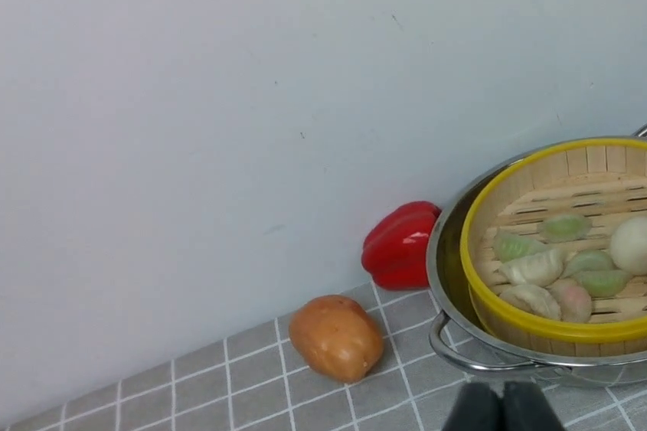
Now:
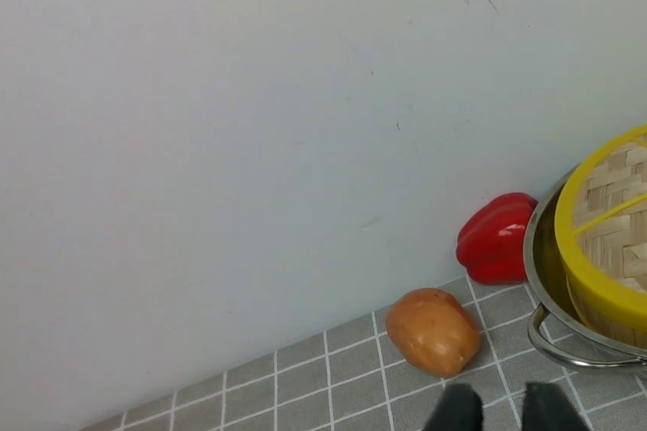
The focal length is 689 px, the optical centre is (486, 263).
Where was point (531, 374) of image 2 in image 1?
[433, 377]
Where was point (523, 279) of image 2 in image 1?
[426, 286]
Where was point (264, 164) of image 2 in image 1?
[160, 170]
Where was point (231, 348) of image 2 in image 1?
[125, 357]
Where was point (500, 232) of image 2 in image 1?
[404, 240]
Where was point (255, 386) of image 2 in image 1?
[151, 395]
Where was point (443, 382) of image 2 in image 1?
[347, 387]
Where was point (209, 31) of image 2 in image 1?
[102, 36]
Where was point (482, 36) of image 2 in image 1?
[384, 50]
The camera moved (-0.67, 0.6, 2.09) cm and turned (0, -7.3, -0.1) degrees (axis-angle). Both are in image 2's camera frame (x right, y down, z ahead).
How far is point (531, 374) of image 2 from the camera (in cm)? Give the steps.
Same point in image 1: (433, 377)
Lens distortion: small
With the camera's turn undone = (433, 377) rotated by (0, 7.3, 0.1) degrees = (521, 377)
Shift in x = 521 - 531 = -10 px
Pixels from centre = 521 - 486 = 35 px
Depth = (focal length · move right - pixels from centre · move ahead) / shift = (689 · (-0.67) - 35 · 2.09) / (-10) = (-461.63 - 73.15) / (-10) = -534.78 / (-10) = 53.5 cm
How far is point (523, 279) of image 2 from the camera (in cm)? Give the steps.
Same point in image 1: (426, 286)
Lens distortion: small
With the camera's turn undone = (426, 286) rotated by (0, 7.3, 0.1) degrees = (514, 286)
Shift in x = 514 - 523 = -9 px, too small to triangulate
Depth ≈ 60.7 cm
